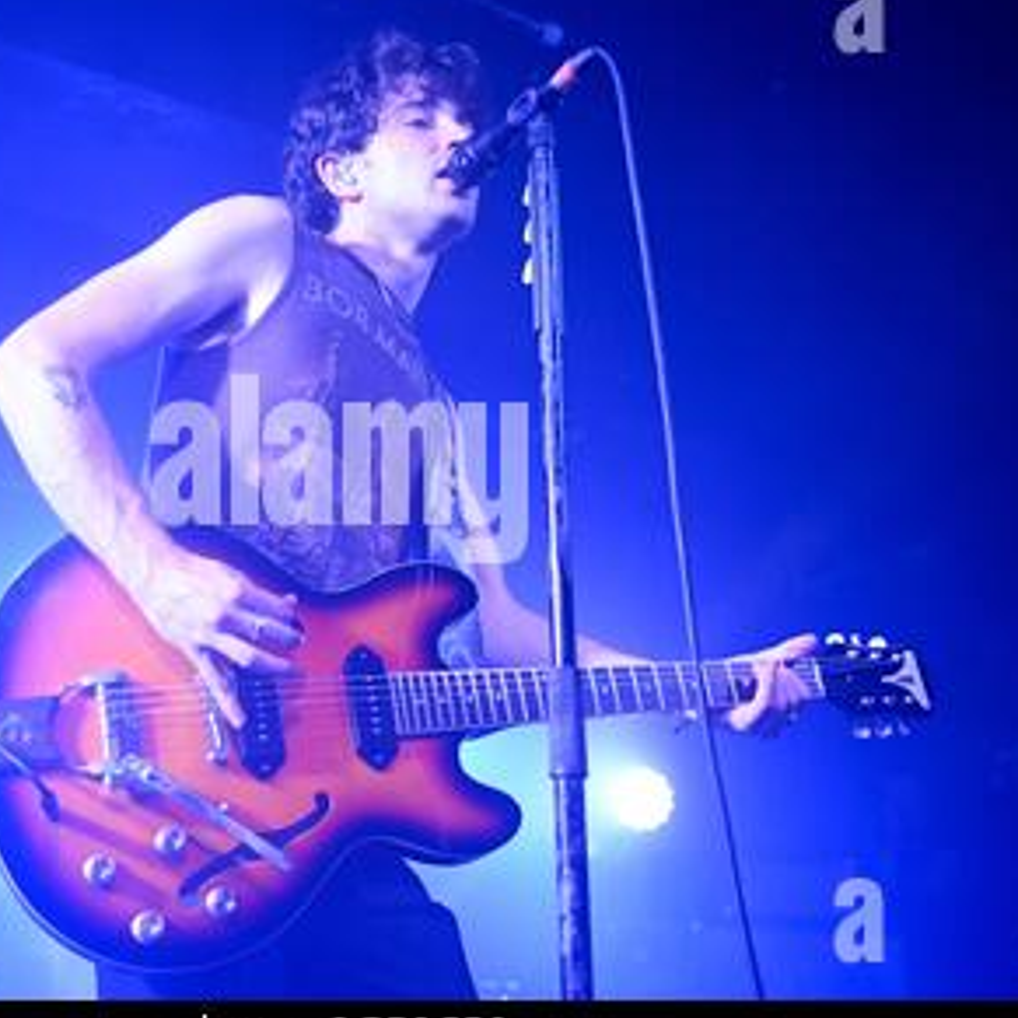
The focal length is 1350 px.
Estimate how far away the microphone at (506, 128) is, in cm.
156.5
